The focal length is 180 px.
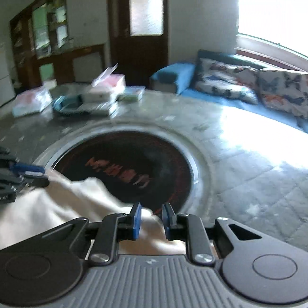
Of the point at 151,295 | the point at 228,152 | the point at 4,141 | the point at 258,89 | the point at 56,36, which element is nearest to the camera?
the point at 151,295

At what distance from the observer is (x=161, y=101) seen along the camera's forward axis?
0.467m

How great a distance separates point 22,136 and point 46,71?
3384mm

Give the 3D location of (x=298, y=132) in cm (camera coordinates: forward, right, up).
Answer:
(37.3, 41.5, 7.0)

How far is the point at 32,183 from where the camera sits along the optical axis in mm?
192

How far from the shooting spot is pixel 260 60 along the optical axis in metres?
1.632

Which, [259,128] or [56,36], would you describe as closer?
[259,128]

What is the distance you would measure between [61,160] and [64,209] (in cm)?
13.5

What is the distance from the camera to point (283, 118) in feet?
3.943

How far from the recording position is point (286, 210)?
190 mm

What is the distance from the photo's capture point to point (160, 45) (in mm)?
2032

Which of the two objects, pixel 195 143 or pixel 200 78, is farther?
pixel 200 78

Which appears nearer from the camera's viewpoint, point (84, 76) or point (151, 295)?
point (151, 295)

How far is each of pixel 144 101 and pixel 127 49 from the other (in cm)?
229.3

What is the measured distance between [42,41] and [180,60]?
346.2 centimetres

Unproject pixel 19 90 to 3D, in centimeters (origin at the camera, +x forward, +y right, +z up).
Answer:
(317.7, -327.9, 162.1)

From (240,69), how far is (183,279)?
189.4 cm

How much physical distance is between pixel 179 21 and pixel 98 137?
79.02 inches

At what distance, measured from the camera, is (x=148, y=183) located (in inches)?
9.66

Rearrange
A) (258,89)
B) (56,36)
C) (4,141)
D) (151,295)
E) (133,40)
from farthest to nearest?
(56,36) → (133,40) → (258,89) → (4,141) → (151,295)

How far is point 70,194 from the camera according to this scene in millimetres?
197

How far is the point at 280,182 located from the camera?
0.765 feet

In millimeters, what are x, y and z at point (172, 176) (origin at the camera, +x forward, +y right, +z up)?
(255, 27, -33)
